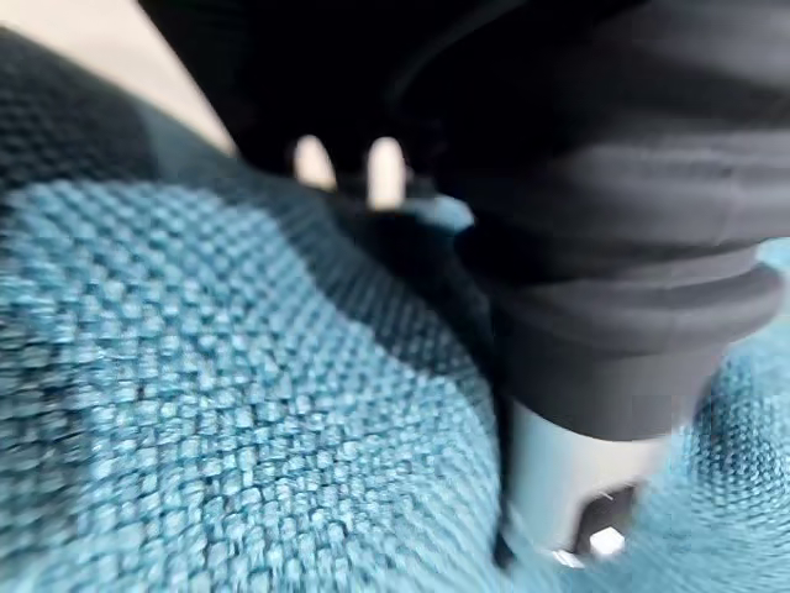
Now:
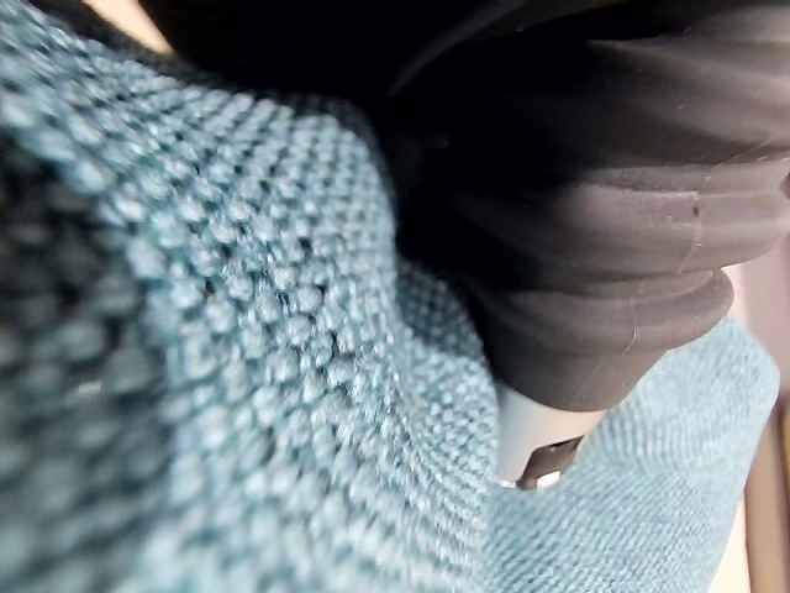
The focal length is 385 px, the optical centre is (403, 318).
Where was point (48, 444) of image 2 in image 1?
on the gripper
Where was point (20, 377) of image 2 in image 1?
on the gripper
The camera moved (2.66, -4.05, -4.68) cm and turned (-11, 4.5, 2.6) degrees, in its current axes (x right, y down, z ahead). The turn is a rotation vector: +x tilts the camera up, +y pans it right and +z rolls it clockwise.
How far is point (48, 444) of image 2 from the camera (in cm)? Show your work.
Match in image 1: it moves with the camera, so can't triangulate
Depth by eye ≈ 2.9 cm
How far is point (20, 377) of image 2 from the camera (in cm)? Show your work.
Match in image 1: it moves with the camera, so can't triangulate
Depth by eye ≈ 3.1 cm
